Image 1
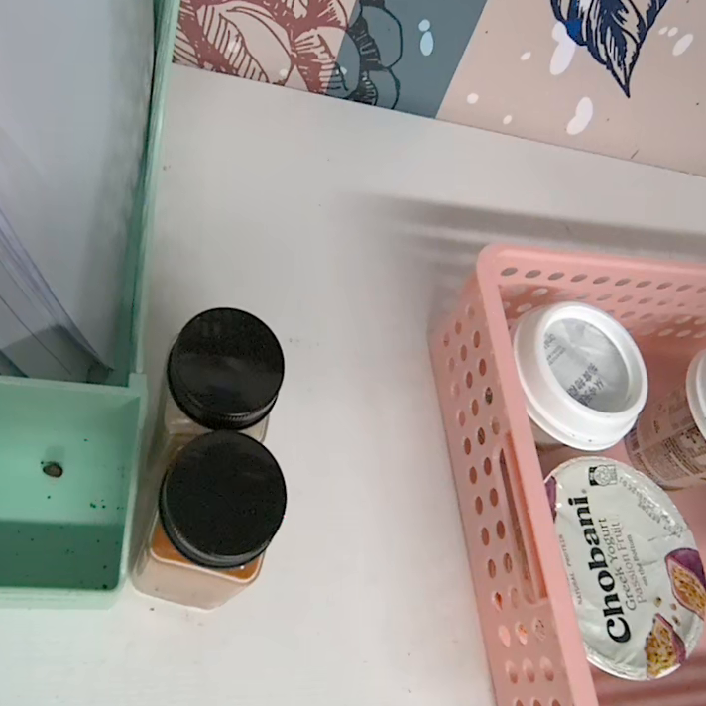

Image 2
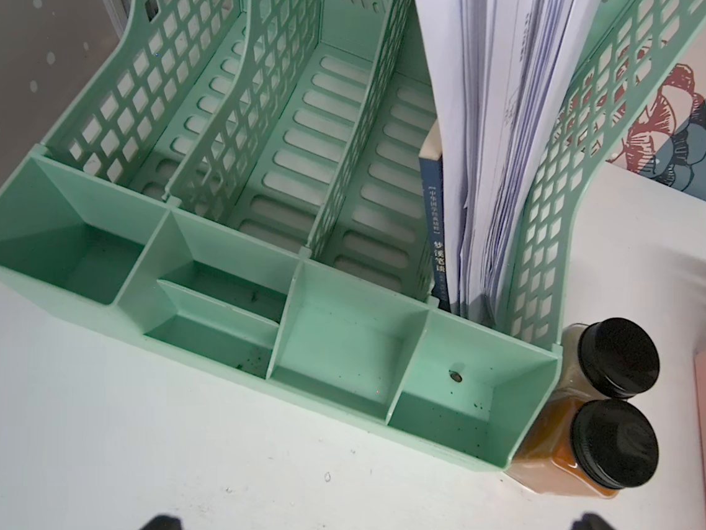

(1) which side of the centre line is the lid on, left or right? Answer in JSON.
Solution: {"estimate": "right"}
